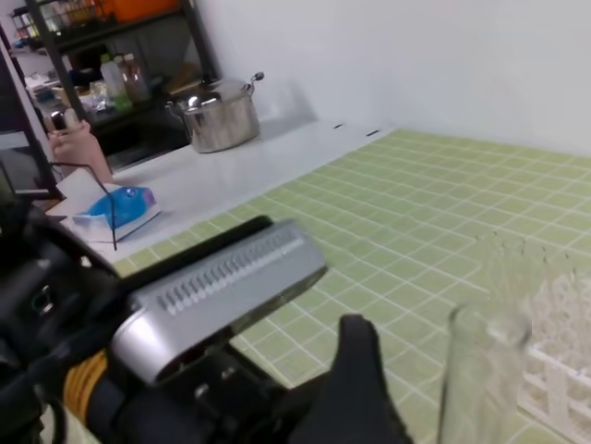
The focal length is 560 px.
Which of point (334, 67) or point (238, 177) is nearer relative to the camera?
point (238, 177)

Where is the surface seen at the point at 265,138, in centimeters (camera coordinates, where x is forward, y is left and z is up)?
(145.9, 5.3, 25.9)

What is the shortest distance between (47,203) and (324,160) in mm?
570

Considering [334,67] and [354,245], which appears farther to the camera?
[334,67]

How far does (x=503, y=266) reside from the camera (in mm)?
638

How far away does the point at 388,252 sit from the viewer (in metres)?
0.748

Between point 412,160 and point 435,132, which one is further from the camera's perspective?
point 435,132

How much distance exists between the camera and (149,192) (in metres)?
1.132

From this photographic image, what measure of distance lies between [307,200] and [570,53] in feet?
1.495

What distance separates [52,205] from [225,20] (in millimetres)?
908

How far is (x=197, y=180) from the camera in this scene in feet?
4.161

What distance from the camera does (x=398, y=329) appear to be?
1.948 ft

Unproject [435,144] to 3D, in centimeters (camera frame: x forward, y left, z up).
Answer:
(107.4, -28.4, 17.8)

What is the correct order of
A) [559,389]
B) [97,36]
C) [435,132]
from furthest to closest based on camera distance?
[97,36]
[435,132]
[559,389]

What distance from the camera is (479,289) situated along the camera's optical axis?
0.623 m

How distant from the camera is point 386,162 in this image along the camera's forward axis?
1058mm

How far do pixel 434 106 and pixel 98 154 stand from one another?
83.8 centimetres

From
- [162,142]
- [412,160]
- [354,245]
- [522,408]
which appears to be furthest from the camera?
[162,142]

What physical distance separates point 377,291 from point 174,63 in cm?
182.0

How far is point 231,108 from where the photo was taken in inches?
56.65

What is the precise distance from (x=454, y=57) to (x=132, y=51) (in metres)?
1.543

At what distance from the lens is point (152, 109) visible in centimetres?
195.5

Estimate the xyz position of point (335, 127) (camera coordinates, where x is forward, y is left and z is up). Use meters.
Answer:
(1.378, -0.122, 0.272)
